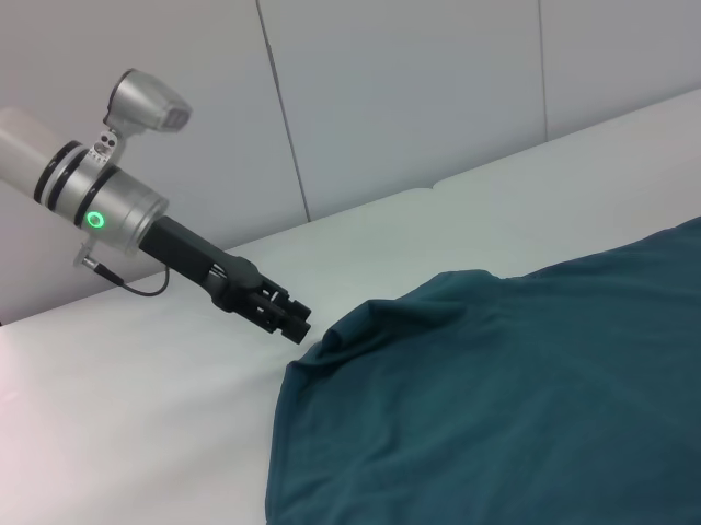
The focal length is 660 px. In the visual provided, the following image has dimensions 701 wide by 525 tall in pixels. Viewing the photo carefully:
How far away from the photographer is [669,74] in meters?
1.048

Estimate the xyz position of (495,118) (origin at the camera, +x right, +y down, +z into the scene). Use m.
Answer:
(0.202, -0.213, 0.970)

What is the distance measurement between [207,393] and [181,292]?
0.734 feet

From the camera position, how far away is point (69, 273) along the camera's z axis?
2.781 feet

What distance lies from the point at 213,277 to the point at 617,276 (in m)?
0.363

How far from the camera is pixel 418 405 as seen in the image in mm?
508

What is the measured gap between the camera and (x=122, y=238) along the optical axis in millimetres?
524

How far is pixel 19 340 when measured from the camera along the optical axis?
29.87 inches

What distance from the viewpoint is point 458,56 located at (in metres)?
0.912

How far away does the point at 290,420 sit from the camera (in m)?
0.526

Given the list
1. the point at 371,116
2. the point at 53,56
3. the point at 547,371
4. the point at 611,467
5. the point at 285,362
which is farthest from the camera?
the point at 371,116

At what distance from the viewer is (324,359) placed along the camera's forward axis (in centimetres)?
57.5

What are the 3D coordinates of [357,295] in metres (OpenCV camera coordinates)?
(0.001, 0.033, 0.689)

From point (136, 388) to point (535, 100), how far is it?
69.0 cm

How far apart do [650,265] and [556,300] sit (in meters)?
0.100

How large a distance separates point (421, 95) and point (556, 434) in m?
0.583

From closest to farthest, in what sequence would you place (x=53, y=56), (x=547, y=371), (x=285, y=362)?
(x=547, y=371) → (x=285, y=362) → (x=53, y=56)

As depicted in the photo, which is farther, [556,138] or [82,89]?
[556,138]

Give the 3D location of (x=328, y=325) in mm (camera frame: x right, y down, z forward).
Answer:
(-28, 60, 650)

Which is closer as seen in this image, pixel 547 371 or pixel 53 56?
pixel 547 371

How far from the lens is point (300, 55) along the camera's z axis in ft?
2.756

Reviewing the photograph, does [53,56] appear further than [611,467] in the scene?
Yes

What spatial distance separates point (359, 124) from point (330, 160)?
63mm
